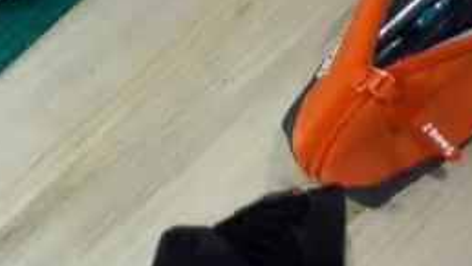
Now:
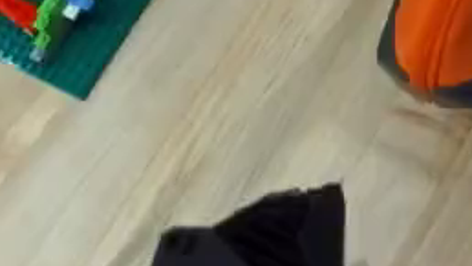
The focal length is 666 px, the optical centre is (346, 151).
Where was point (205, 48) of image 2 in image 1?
[124, 62]
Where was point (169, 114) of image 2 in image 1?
[69, 119]
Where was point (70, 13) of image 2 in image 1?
out of view
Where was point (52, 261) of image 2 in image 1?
out of view
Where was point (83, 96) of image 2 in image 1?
out of view
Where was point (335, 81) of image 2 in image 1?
[237, 134]
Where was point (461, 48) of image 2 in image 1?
[346, 158]
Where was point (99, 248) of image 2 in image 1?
out of view
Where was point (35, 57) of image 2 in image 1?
out of view
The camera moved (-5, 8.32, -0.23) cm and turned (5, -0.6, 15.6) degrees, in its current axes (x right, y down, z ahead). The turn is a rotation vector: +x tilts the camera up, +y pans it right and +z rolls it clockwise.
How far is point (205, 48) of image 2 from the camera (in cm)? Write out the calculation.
Same point in image 1: (124, 62)
Lens distortion: small
Without the rotation = (124, 62) rotated by (-5, 0.6, -15.6) degrees = (125, 181)
Disparity in y = 181 − 48 = 133 px
Pixels from centre = 181 − 151 = 30 px
Depth = (focal length × move down − pixels from centre × move ahead) / disparity = (666 × 8.32 − 30 × (-0.23)) / 133 = (5541.12 − (-6.9)) / 133 = 5548.02 / 133 = 41.7 cm
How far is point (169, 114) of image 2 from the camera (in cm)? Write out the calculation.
Same point in image 1: (69, 119)
Lens distortion: small
Without the rotation = (69, 119) rotated by (-5, 0.6, -15.6) degrees = (85, 251)
Disparity in y = 251 − 114 = 137 px
Pixels from centre = 251 − 151 = 100 px
Depth = (focal length × move down − pixels from centre × move ahead) / disparity = (666 × 8.32 − 100 × (-0.23)) / 137 = (5541.12 − (-23)) / 137 = 5564.12 / 137 = 40.6 cm
